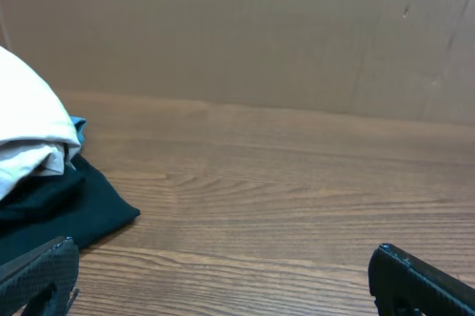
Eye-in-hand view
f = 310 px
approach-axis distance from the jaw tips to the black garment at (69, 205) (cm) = 16.6
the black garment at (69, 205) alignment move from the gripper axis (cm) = left: 14.9, then down: 10.7
